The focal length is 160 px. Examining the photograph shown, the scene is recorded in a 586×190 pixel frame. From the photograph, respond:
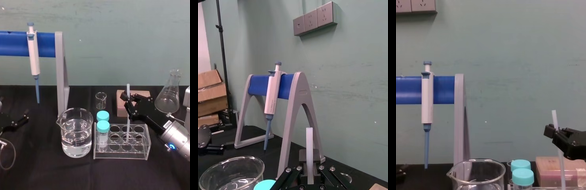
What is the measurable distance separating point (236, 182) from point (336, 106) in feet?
1.899

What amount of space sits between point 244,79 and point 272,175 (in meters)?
1.227

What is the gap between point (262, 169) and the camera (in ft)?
0.828

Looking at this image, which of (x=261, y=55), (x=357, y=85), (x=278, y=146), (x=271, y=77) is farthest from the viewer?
(x=261, y=55)

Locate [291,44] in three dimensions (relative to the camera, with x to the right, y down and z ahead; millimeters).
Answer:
(-8, -304, 944)

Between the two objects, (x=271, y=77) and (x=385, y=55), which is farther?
(x=385, y=55)

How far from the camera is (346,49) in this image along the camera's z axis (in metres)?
0.679

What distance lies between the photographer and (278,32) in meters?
1.025

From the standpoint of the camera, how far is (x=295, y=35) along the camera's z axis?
87.4cm

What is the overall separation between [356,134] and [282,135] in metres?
0.589

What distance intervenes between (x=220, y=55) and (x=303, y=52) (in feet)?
4.945

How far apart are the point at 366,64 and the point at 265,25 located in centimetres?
79.4

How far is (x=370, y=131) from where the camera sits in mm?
642

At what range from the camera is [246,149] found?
0.580 m

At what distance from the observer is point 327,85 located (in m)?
0.781

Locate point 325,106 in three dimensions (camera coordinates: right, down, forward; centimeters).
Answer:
(17.0, 5.9, 80.6)

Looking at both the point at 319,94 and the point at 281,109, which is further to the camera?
the point at 281,109

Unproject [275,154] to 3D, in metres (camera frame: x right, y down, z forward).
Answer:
(-0.059, 0.202, 0.527)

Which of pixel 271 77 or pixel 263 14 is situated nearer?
pixel 271 77

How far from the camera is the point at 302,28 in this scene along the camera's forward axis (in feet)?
2.663

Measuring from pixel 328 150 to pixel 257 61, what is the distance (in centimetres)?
87.2

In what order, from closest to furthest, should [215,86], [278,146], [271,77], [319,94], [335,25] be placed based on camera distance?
[271,77], [278,146], [335,25], [319,94], [215,86]

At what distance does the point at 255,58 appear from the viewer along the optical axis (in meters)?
1.303
